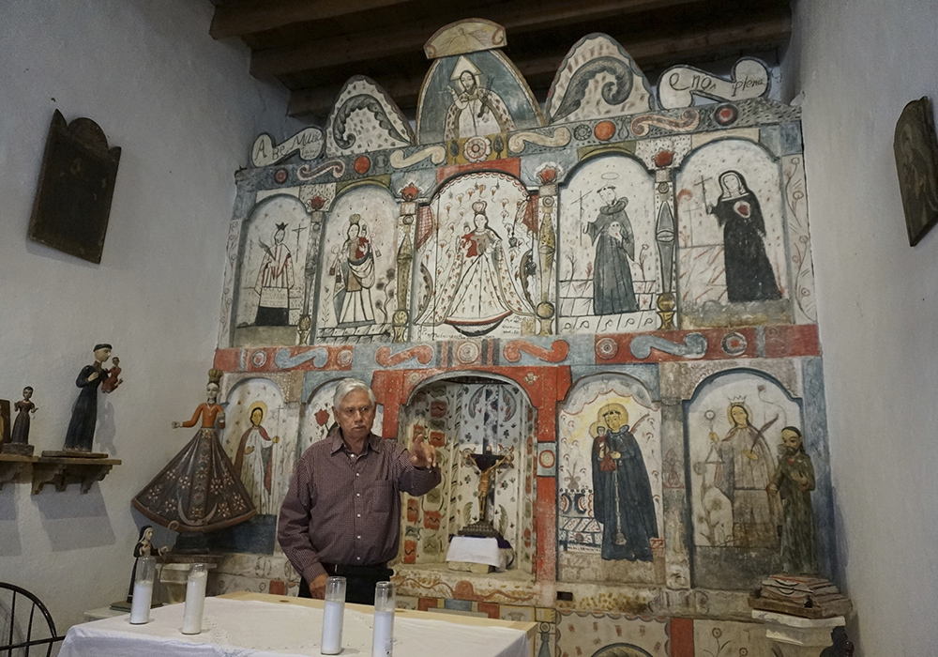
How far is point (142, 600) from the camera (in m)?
2.869
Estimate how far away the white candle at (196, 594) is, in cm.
278.5
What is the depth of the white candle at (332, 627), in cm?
250.6
